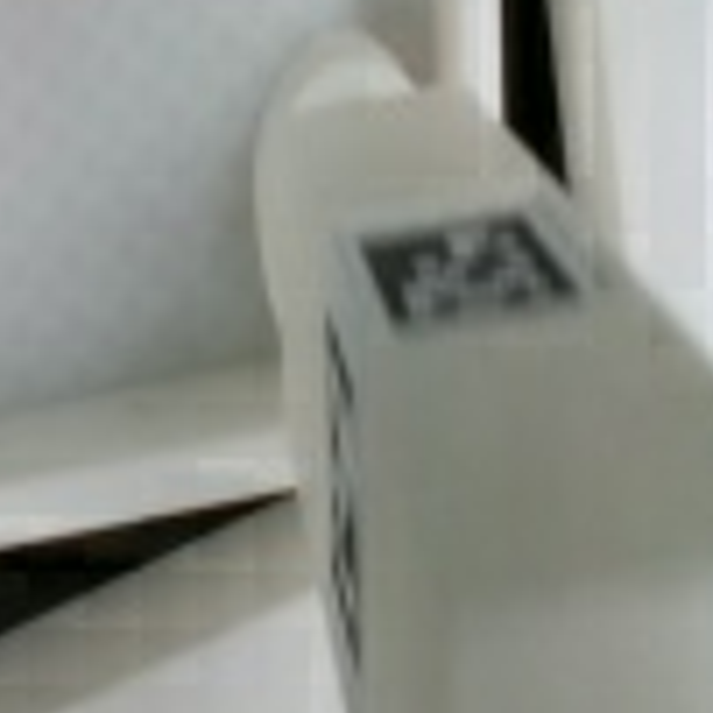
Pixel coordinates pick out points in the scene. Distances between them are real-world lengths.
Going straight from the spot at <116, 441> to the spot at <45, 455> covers 1.3 cm.
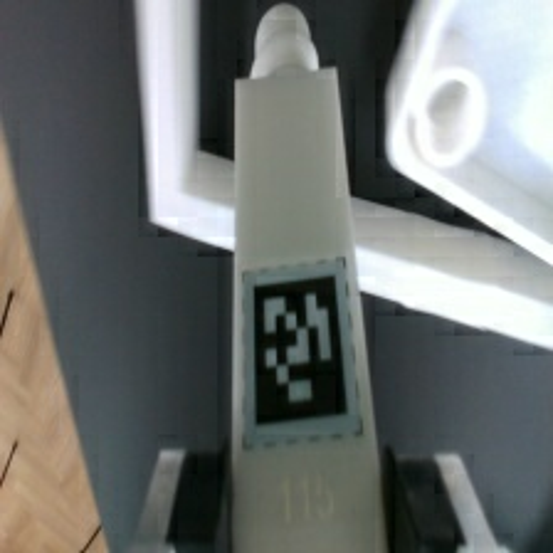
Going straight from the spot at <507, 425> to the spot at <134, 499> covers 40.0 cm.
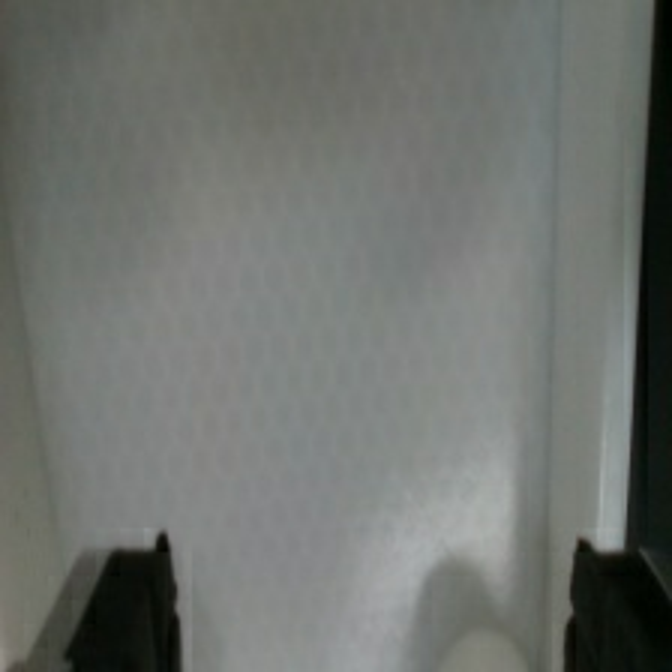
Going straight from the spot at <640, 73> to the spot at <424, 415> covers 7.2 cm.
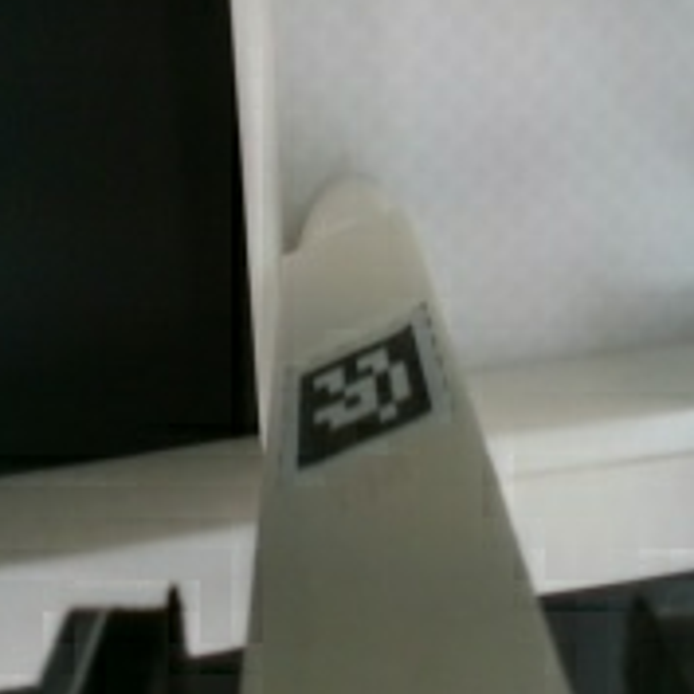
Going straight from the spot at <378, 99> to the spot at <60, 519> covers 10.8 cm.
